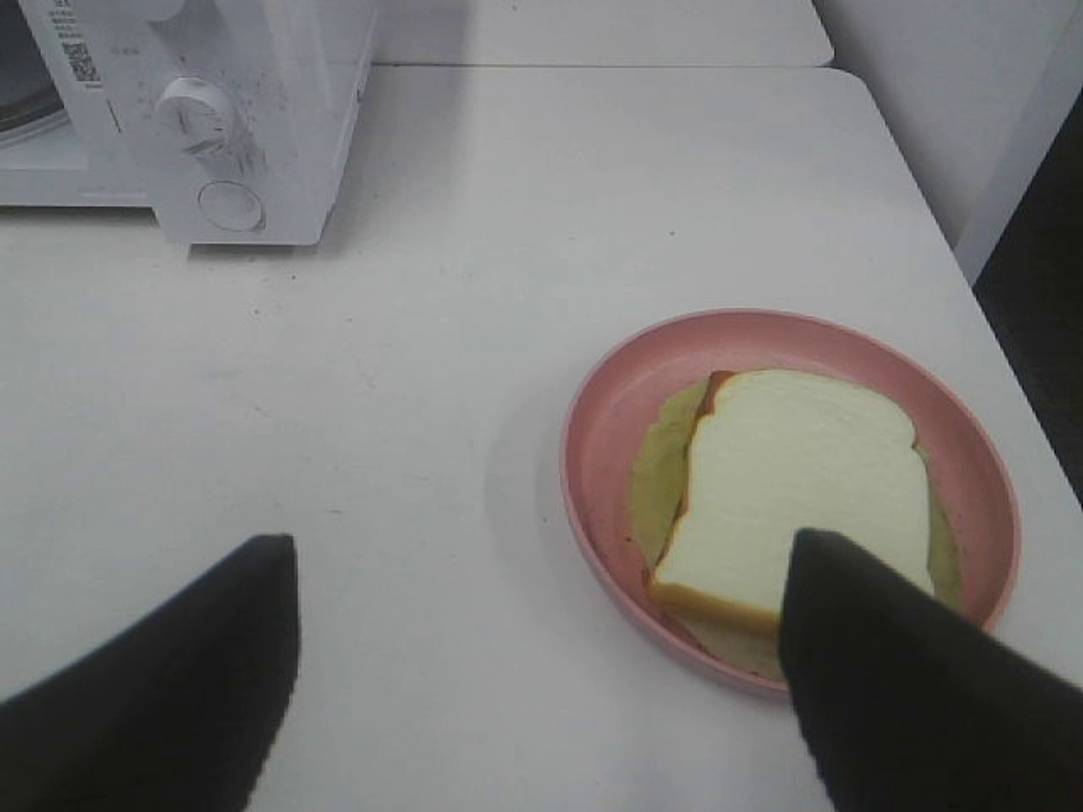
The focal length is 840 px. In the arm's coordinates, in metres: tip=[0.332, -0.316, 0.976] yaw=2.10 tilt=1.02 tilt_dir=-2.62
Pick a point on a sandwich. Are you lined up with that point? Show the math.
Sandwich: at (794, 498)
Where the gripper would land if lowered vertically: below the picture
Gap right in the picture ≈ 0.117 m
Gap up in the picture ≈ 0.129 m
Picture right, in the arm's axes = (cos(yaw), sin(yaw)) = (cos(2.10), sin(2.10)) = (-0.505, 0.863)
Picture up, in the arm's axes = (-sin(yaw), cos(yaw)) = (-0.863, -0.505)
Move = gap right · picture right + gap up · picture up = 0.117 · (-0.505, 0.863) + 0.129 · (-0.863, -0.505) = (-0.170, 0.036) m
New position = tip + move = (0.332, -0.316) + (-0.170, 0.036) = (0.162, -0.280) m
Length of the move = √((-0.170)² + 0.036²) = 0.174 m
Lined up (within 0.02 m)? 0.174 ≥ 0.02, so no
